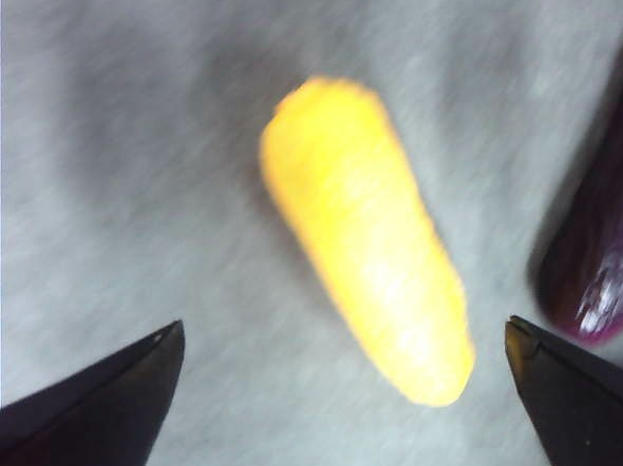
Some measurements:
**Is the dark purple eggplant left or right of the gripper, and by how much? Answer in millimeters. Format: JSON Use signs: + is left.**
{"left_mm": -104}

**What's the remaining forward stroke to the dark purple eggplant? Answer in millimeters. Format: JSON**
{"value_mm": 62}

